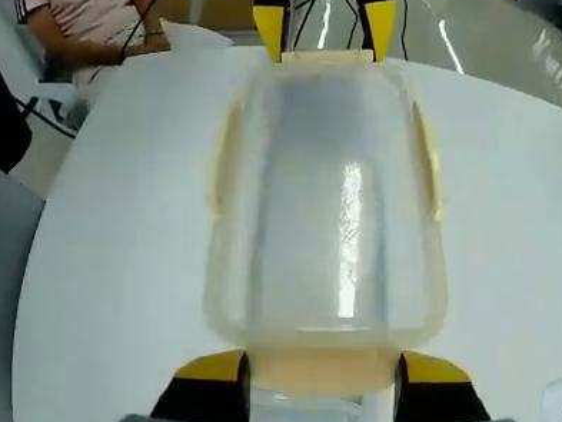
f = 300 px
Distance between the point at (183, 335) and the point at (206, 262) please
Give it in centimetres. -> 7cm.
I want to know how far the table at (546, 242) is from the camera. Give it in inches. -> 10in.
